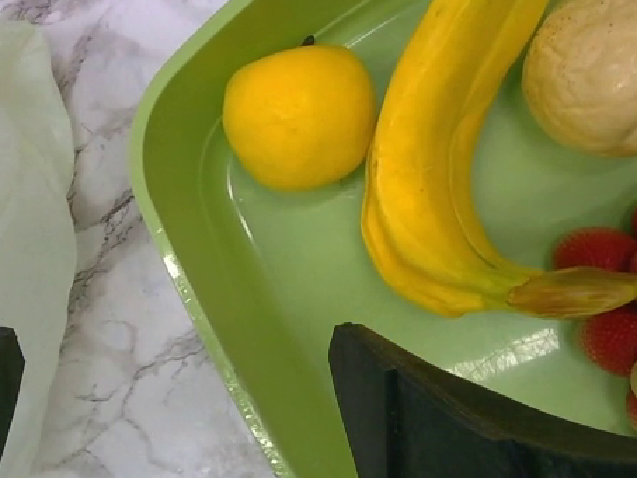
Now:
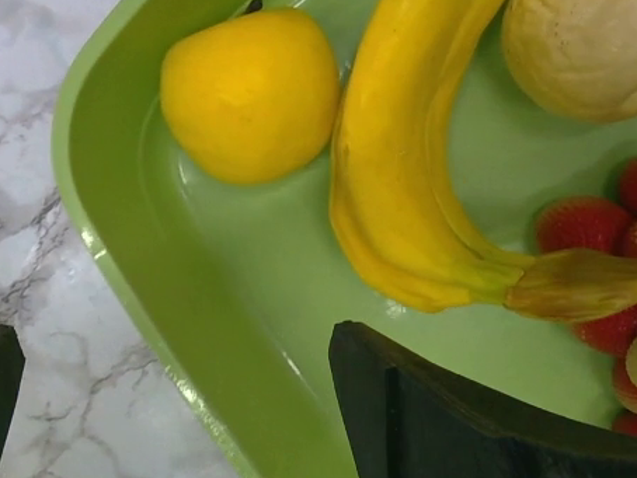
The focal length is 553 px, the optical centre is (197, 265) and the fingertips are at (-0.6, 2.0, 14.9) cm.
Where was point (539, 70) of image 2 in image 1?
[551, 106]
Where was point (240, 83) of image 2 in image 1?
[289, 100]
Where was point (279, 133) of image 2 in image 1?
[320, 144]
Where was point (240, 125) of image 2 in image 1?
[286, 135]
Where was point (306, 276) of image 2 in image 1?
[338, 283]
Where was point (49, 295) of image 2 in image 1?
[107, 285]
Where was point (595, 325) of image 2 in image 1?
[604, 345]
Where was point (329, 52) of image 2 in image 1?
[369, 86]
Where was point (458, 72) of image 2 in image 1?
[481, 106]
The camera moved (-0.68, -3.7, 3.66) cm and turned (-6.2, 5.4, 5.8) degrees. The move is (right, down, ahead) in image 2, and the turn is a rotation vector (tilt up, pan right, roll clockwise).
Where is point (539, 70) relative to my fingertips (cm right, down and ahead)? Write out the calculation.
Same point in image 1: (551, 106)
Lens distortion: small
With the camera's turn undone = (551, 106) rotated by (6.2, -5.4, -5.8) degrees = (474, 17)
Shift in x = 474 - 539 = -65 px
Pixels from centre = 474 - 197 = 277 px
Depth = (focal length * move right - pixels from centre * move ahead) / shift = (553 * (-0.68) - 277 * 3.66) / (-65) = (-376.04 - 1013.82) / (-65) = -1389.86 / (-65) = 21.4 cm
Right of the camera ~ 13.4 cm
Down from the camera ~ -7.6 cm
Offset = (right, down, depth) - fingertips = (13.4, -7.6, 21.4) - (-0.6, 2.0, 14.9) = (14.0, -9.6, 6.5) cm
Between the fingers? no
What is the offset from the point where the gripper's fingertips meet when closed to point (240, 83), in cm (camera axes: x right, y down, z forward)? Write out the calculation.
Same point in image 1: (289, 100)
Lens distortion: small
With the camera's turn undone = (289, 100) rotated by (6.2, -5.4, -5.8) degrees = (218, 28)
Shift in y = 28 - 83 = -55 px
Pixels from centre = 28 - 265 = -237 px
Depth = (focal length * move down - pixels from centre * move ahead) / shift = (553 * (-3.7) - (-237) * 3.66) / (-55) = (-2046.1 - (-867.42)) / (-55) = -1178.68 / (-55) = 21.4 cm
Right of the camera = (x - centre x) * depth / focal length = (240 - 197) * 21.4 / 553 = 1.7 cm
Down from the camera = (y - centre y) * depth / focal length = (83 - 265) * 21.4 / 553 = -7.0 cm
Offset = (right, down, depth) - fingertips = (1.7, -7.0, 21.4) - (-0.6, 2.0, 14.9) = (2.3, -9.0, 6.5) cm
Between the fingers? no
